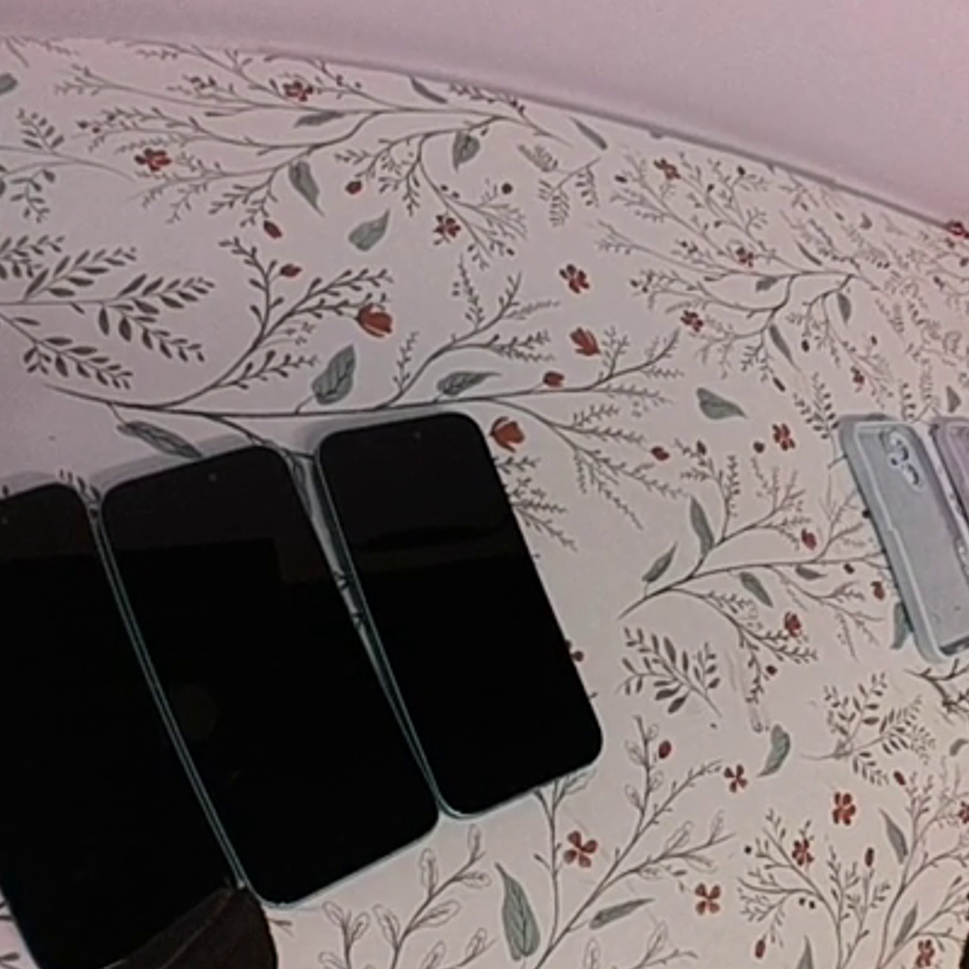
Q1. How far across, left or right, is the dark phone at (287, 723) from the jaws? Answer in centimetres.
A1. Roughly 10.3 centimetres left for the dark phone at (287, 723).

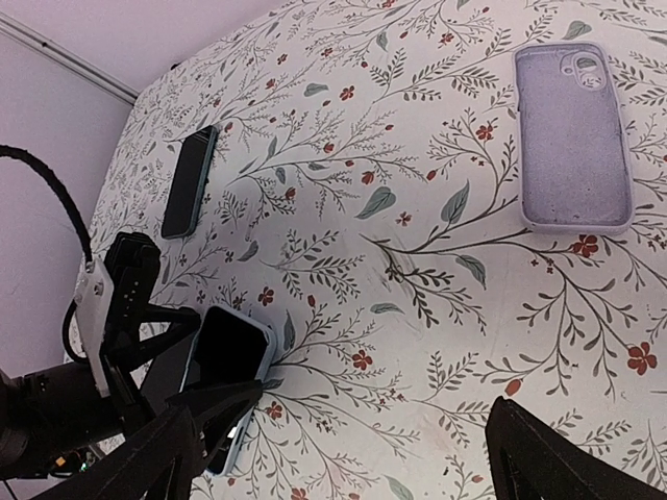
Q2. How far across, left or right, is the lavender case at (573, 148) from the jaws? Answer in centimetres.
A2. Roughly 15.5 centimetres right for the lavender case at (573, 148).

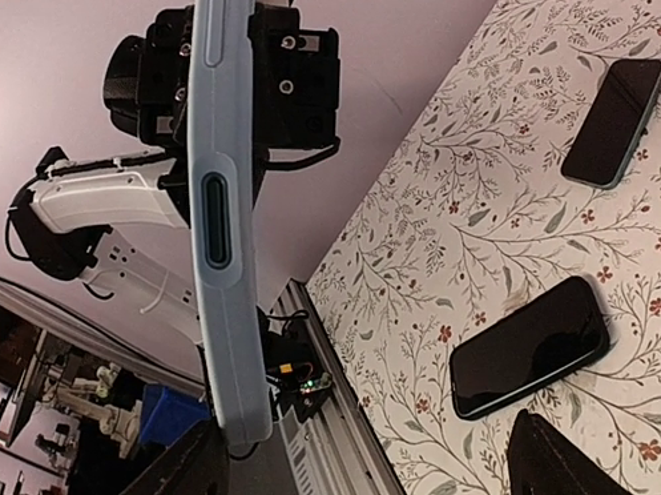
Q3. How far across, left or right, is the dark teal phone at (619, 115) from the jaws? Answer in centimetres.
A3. Roughly 24.4 centimetres right for the dark teal phone at (619, 115).

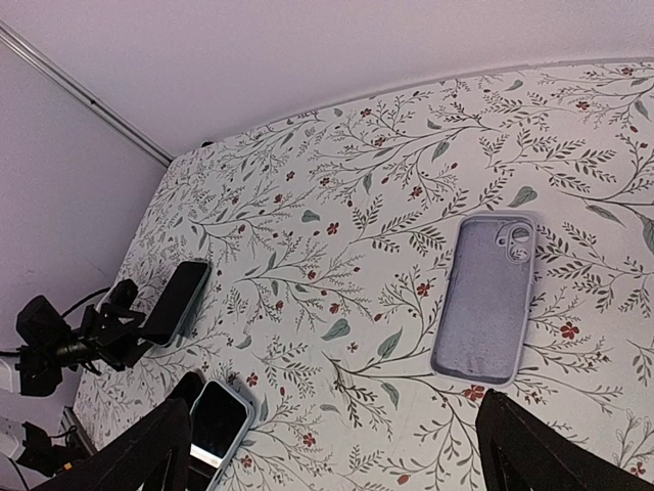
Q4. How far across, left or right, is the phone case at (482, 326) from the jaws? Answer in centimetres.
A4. Roughly 12.6 centimetres right for the phone case at (482, 326).

